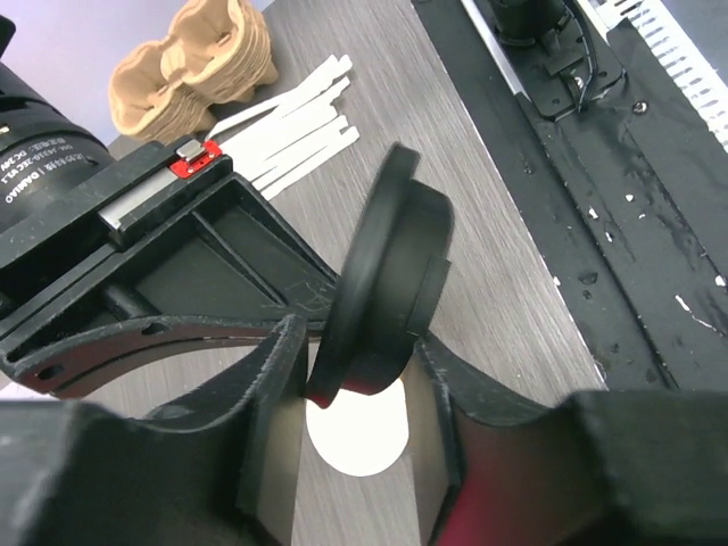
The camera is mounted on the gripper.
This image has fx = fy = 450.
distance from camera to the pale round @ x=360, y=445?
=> The depth is 32.7 cm.
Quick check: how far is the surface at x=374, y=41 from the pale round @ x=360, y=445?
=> 42.2 cm
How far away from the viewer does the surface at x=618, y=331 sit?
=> Somewhere near 35.2 cm.
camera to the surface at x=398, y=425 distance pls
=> I'd say 31.6 cm.
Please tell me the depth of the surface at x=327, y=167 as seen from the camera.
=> I'd say 49.8 cm.
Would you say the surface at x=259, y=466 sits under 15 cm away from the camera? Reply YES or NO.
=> YES
